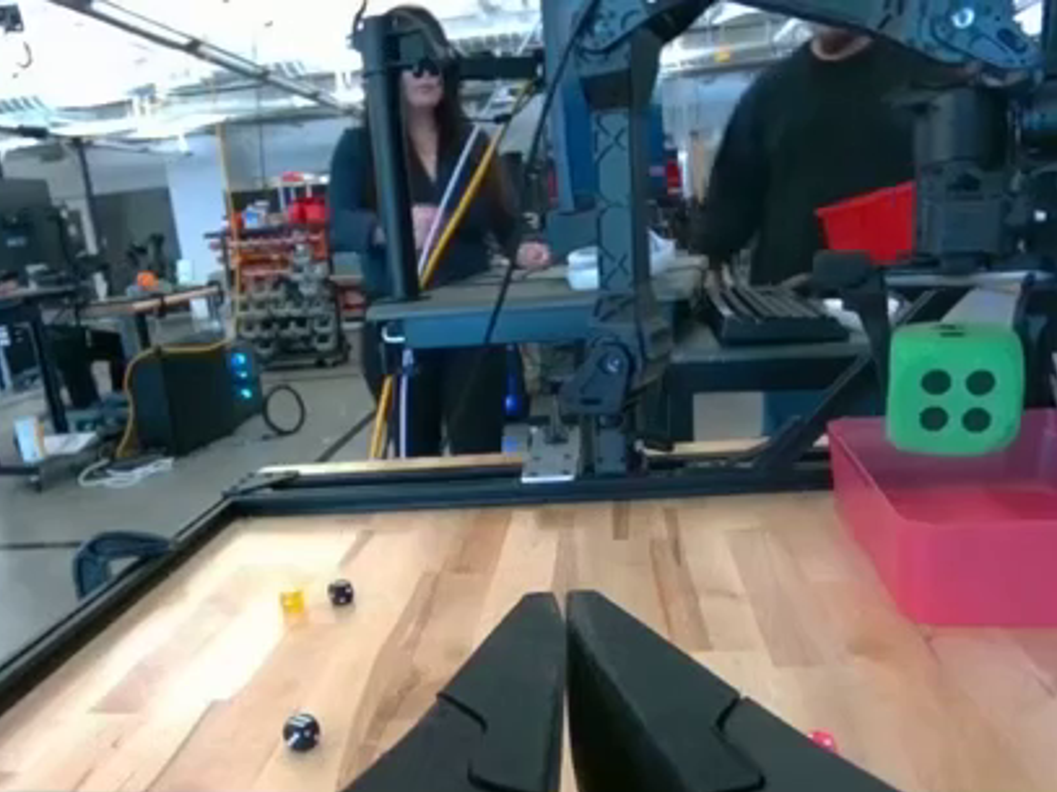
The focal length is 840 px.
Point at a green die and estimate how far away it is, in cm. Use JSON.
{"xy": [957, 362], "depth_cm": 55.7}
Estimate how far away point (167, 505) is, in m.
3.85
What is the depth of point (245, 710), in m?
0.48
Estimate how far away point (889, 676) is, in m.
0.45
